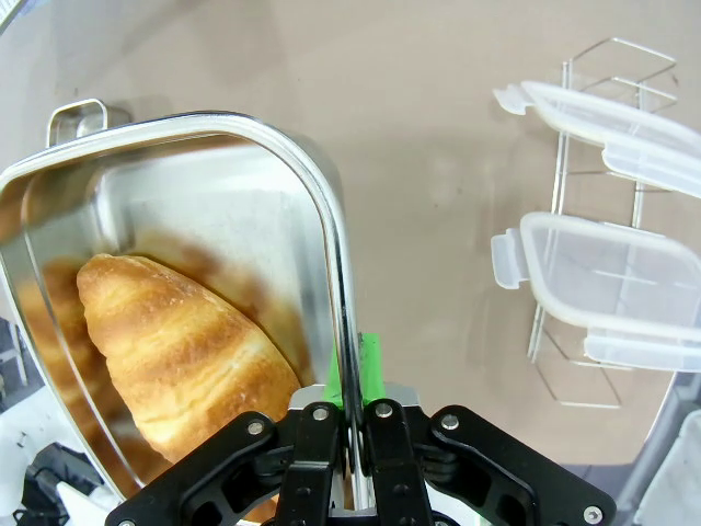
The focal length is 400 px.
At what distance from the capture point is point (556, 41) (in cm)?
30.6

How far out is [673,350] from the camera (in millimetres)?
197

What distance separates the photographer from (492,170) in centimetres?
35.3

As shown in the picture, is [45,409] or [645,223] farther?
[45,409]

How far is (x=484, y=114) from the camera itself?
1.121 feet

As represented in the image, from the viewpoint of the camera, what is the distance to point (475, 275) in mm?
379

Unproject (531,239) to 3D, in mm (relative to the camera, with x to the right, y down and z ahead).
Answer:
(139, -25, 284)

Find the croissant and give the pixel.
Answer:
(180, 361)

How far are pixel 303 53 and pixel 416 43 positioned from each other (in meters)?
0.11

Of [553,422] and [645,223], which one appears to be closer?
[645,223]

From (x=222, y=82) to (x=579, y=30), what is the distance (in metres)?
0.38

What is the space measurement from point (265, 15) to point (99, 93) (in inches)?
10.10

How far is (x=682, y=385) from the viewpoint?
1142 mm

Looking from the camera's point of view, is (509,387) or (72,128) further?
(72,128)

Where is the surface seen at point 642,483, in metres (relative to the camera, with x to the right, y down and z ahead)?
(1.274, 0.925, 1.217)

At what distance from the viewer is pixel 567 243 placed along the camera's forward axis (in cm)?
29.8

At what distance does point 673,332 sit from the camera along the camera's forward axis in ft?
0.66

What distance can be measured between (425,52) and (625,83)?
209 millimetres
